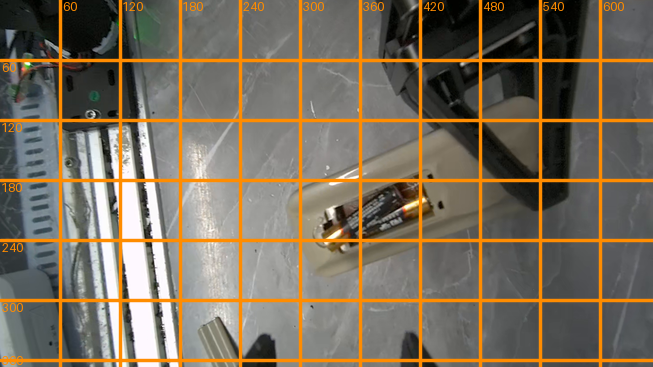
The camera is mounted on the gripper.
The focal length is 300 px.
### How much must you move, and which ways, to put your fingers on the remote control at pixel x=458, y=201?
Should be 59 mm to the right, 14 mm up and 60 mm forward.

